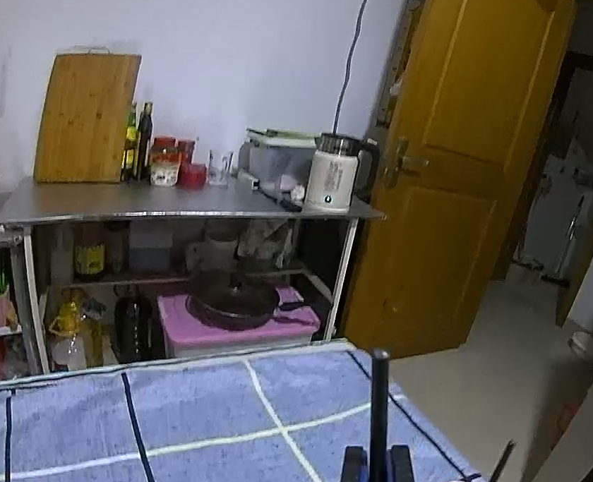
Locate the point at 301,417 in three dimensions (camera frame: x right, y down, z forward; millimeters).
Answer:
(2, 213, 498)

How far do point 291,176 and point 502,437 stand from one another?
4.276 ft

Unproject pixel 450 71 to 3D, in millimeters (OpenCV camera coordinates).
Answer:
(516, -643, 1432)

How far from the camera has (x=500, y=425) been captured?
1534mm

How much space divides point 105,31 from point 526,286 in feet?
11.37

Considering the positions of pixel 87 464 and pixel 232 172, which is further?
pixel 232 172

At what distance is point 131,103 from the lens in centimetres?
134.0

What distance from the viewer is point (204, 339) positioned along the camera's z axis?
1303mm

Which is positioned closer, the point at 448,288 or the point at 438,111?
the point at 438,111

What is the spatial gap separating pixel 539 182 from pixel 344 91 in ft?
7.63

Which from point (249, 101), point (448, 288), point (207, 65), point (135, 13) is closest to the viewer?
point (135, 13)

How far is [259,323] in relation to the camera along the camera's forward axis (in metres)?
1.38

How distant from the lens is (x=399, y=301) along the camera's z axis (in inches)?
69.50

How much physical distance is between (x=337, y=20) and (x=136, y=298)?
129.4 cm

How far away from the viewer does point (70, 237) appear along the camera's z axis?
132.5 centimetres

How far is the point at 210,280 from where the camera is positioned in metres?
1.49

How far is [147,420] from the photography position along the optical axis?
45.0 centimetres

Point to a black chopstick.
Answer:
(378, 427)
